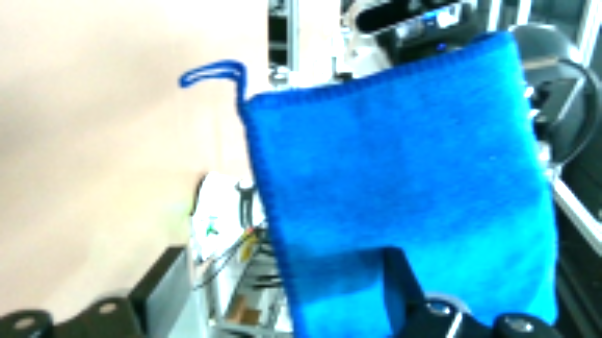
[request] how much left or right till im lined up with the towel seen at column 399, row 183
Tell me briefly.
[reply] About 45 mm right, I think.
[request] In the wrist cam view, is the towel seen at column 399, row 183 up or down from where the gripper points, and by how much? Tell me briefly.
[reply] Looks like 41 mm up.
